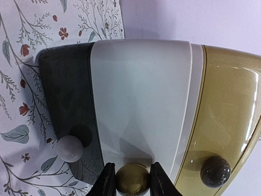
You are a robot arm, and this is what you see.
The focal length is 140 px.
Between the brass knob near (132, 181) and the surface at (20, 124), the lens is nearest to the brass knob near (132, 181).
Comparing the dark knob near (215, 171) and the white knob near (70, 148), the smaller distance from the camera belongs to the dark knob.
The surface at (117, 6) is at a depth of 28.9 centimeters.
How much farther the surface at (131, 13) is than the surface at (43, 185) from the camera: 19.8 centimeters.
